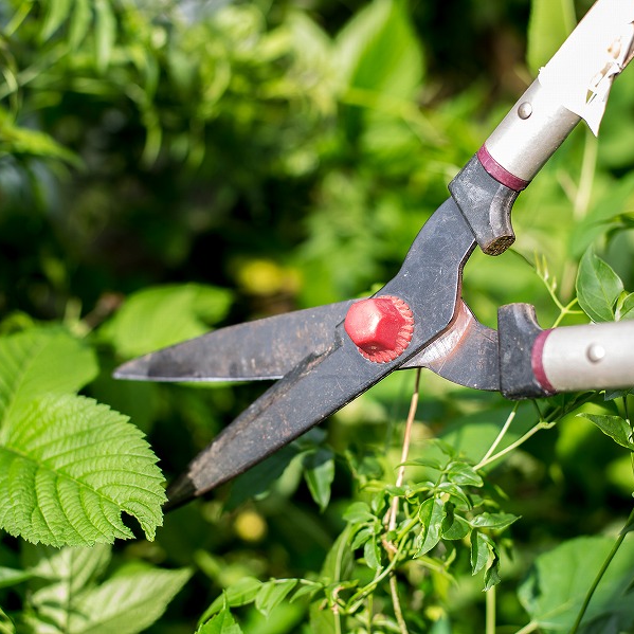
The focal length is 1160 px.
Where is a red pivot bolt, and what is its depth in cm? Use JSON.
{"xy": [380, 327], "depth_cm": 57.5}
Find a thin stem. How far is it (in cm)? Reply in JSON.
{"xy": [517, 442], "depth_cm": 60.0}
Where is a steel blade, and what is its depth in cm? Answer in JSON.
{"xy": [242, 349], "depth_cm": 63.8}
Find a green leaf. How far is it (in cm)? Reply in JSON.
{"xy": [70, 473], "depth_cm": 60.7}
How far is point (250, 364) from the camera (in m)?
0.634
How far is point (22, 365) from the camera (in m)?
0.716
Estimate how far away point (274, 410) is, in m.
0.602
